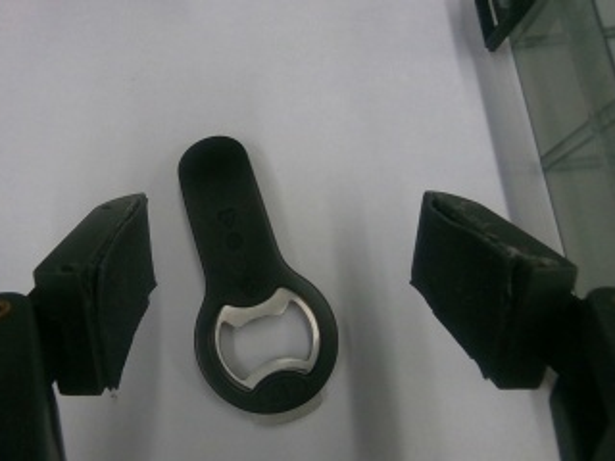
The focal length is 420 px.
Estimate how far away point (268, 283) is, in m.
0.134
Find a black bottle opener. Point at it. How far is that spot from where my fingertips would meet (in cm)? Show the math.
Where the fingertips would meet: pixel (286, 254), depth ≈ 11.2 cm
Black bottle opener: pixel (254, 285), depth ≈ 13.4 cm
Ahead = object depth - fingertip depth = 13.4 - 11.2 = 2.2 cm
Right of the fingertips ≈ -0.8 cm
Down from the fingertips ≈ 1.1 cm
Distance = sqrt(ahead^2 + right^2 + down^2) = sqrt(2.2^2 + (-0.8)^2 + 1.1^2) = 2.6 cm
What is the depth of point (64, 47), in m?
0.182
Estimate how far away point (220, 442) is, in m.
0.133
